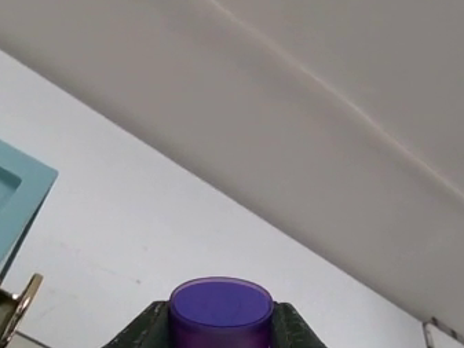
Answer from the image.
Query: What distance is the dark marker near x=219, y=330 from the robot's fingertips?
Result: 2.3 cm
